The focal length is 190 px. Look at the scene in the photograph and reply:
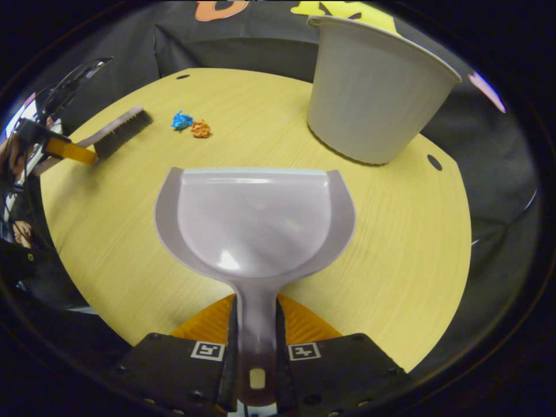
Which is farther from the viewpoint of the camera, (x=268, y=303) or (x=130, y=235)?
(x=130, y=235)

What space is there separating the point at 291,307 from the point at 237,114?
336 millimetres

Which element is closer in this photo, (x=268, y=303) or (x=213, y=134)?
(x=268, y=303)

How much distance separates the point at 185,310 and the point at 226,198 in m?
0.133

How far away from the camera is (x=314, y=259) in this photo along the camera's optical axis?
162 millimetres

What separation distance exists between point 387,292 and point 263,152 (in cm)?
25.3

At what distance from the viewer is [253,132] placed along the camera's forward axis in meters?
0.264

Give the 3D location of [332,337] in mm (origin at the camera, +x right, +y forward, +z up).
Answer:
(33, 76, -81)

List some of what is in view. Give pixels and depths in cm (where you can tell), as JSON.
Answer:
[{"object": "grey garbage bin", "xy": [373, 87]}, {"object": "wooden desktop", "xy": [408, 242]}, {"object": "dustpan", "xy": [255, 223], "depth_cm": 17.6}]

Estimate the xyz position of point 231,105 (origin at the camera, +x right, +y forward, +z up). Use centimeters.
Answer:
(-8.7, 31.0, 23.5)

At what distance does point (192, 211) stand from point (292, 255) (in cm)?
11.0

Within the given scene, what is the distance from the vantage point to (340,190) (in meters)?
0.187

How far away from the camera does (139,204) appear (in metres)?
0.182

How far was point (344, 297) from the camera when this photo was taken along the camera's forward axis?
0.156 m

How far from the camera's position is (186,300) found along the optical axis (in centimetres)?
13.7

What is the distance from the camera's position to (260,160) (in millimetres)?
232

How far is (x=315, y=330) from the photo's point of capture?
85 millimetres

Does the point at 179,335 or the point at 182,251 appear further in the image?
the point at 182,251
